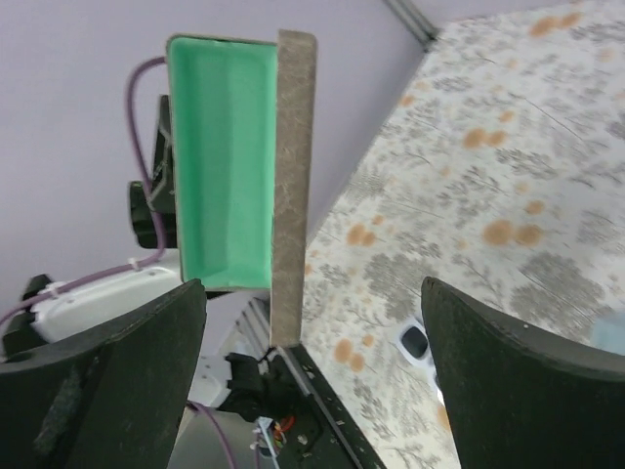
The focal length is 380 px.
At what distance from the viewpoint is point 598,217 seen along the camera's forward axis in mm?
425

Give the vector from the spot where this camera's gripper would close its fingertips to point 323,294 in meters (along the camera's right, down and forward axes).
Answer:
(0.016, 0.088, 0.585)

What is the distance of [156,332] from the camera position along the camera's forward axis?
0.335 feet

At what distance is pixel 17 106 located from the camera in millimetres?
600

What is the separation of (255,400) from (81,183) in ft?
1.588

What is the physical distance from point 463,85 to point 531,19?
139 mm

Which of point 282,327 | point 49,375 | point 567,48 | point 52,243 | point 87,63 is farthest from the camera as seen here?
point 52,243

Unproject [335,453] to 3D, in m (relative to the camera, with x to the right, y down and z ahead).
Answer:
(0.028, 0.317, 0.560)

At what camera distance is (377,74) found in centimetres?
85.5

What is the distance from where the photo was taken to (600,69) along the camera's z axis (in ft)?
1.626

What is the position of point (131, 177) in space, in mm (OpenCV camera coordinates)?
(-342, -113, 703)

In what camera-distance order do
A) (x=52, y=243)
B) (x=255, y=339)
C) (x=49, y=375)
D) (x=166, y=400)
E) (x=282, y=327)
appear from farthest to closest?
1. (x=255, y=339)
2. (x=52, y=243)
3. (x=282, y=327)
4. (x=166, y=400)
5. (x=49, y=375)

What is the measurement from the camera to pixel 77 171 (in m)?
0.666

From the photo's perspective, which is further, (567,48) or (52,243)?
(52,243)

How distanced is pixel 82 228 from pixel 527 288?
73.2 centimetres

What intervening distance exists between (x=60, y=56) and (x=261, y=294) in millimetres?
604

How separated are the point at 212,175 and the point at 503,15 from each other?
697 mm

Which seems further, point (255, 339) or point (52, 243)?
point (255, 339)

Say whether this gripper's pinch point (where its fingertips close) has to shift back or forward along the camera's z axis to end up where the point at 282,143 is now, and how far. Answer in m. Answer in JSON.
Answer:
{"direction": "forward", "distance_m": 0.033}

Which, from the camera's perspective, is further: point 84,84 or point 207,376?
point 84,84

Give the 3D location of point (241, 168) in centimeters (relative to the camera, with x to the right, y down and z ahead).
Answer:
(-4.5, -4.3, 23.3)

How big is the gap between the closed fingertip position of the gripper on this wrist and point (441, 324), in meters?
0.050

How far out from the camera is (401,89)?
84.1cm

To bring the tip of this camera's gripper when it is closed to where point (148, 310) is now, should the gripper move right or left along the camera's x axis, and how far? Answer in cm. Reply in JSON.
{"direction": "left", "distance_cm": 4.5}

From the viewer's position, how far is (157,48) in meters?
0.654

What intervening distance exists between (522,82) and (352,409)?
562 mm

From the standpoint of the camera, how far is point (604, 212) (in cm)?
42.3
